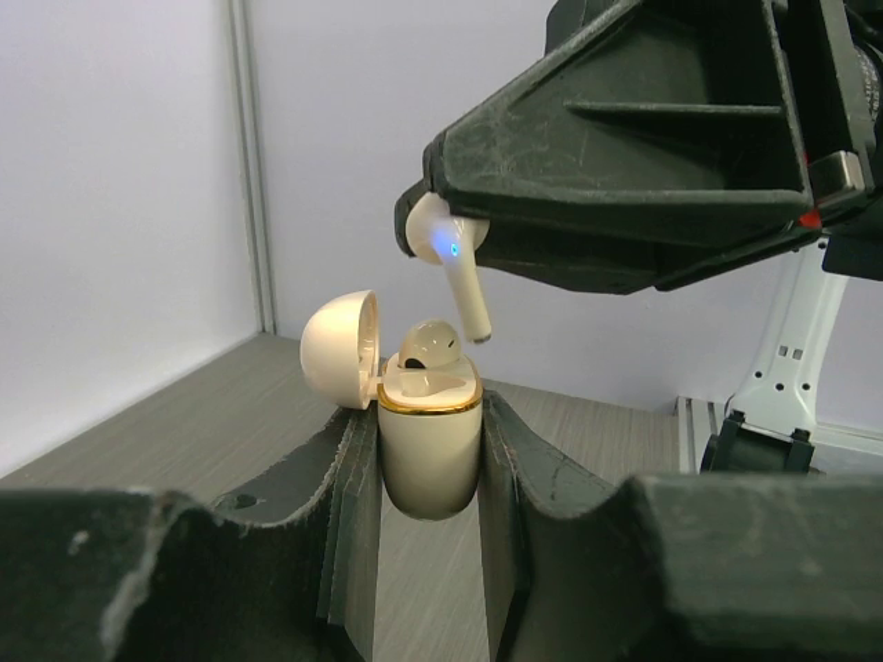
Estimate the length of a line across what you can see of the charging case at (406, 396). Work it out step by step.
Real size: about 5.0 cm
Opposite edges: (336, 298), (473, 490)
Size in pixels = sqrt((473 - 336)^2 + (490 - 298)^2) = 236 px
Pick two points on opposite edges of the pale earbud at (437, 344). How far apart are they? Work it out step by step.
Real size: about 1.3 cm
Opposite edges: (402, 344), (460, 344)
Size in pixels = 460 - 402 = 58 px
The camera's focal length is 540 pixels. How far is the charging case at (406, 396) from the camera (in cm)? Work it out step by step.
Depth = focal length * real size / size in pixels = 540 * 5.0 / 236 = 11.4 cm
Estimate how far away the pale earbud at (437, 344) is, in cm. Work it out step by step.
Depth = focal length * real size / size in pixels = 540 * 1.3 / 58 = 12.1 cm
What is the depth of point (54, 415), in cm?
67.7
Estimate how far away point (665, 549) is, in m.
0.033
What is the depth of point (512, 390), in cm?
80.8
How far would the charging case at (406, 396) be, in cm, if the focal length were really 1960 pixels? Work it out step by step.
Depth = focal length * real size / size in pixels = 1960 * 5.0 / 236 = 41.5 cm
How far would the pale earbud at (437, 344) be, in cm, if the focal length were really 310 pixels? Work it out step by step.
Depth = focal length * real size / size in pixels = 310 * 1.3 / 58 = 6.9 cm
